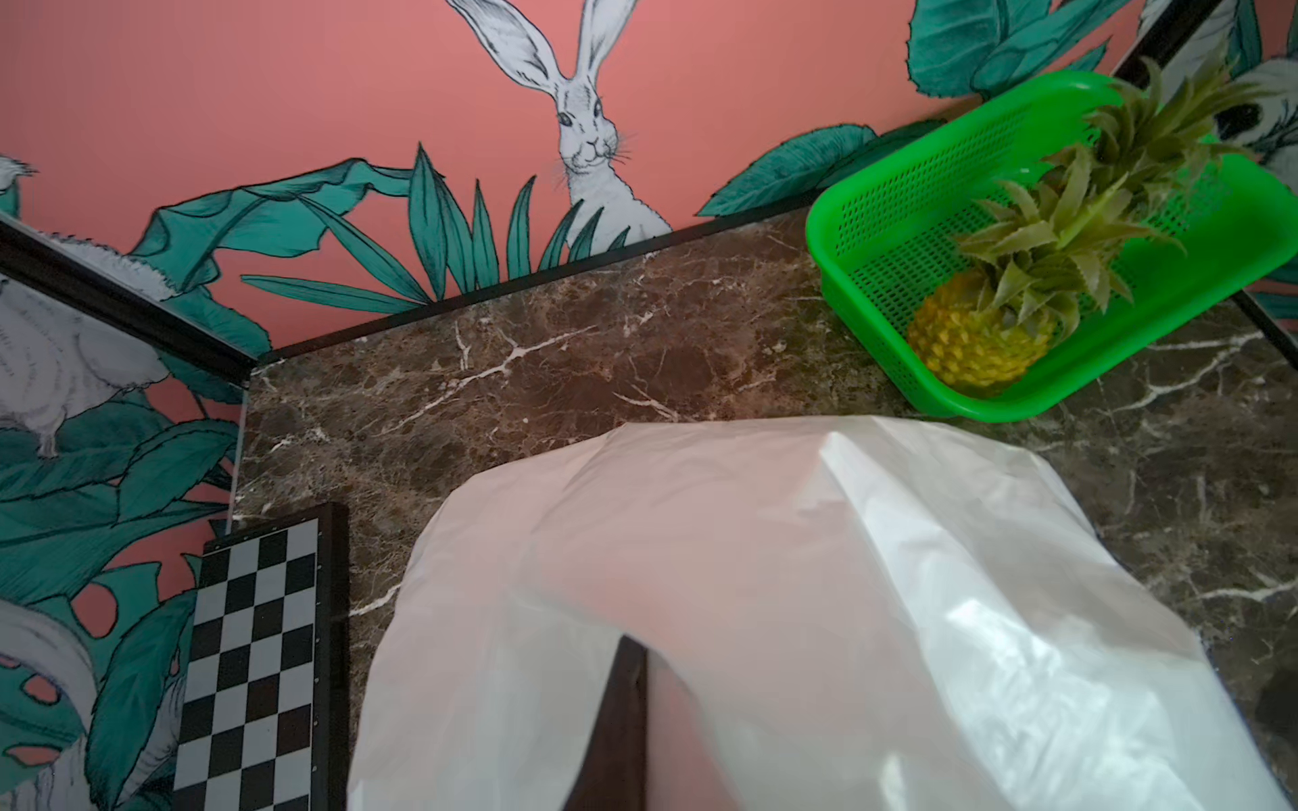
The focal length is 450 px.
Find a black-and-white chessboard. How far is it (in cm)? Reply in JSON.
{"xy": [263, 719], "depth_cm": 40.6}
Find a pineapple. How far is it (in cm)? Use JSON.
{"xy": [1002, 311], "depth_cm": 35.1}
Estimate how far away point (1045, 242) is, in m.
0.300
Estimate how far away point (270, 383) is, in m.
0.583
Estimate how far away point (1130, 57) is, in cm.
55.5
